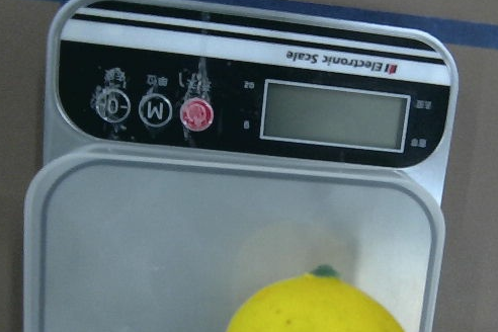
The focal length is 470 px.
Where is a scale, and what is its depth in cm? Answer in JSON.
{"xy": [234, 148], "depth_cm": 17.2}
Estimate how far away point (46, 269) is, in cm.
15.8
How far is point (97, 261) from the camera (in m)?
0.16
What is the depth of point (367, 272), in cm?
17.0
